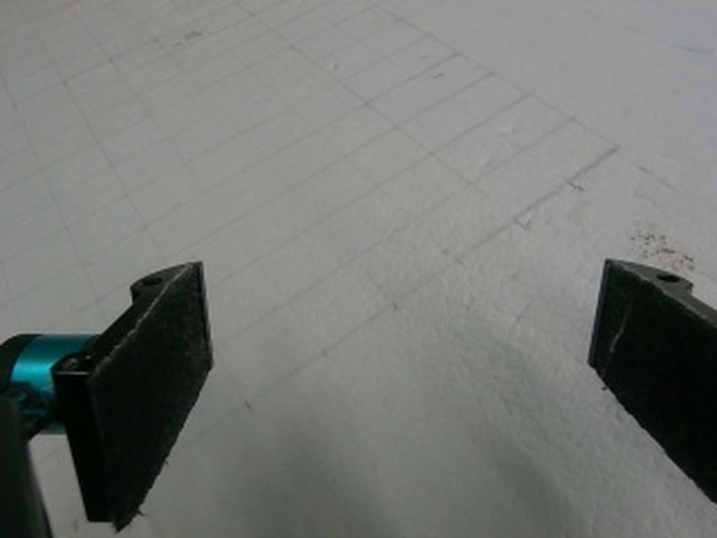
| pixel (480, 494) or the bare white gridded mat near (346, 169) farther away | the bare white gridded mat near (346, 169) |
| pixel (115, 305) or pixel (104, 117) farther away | pixel (104, 117) |
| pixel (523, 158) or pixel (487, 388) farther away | pixel (523, 158) |
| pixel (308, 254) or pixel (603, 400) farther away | pixel (308, 254) |
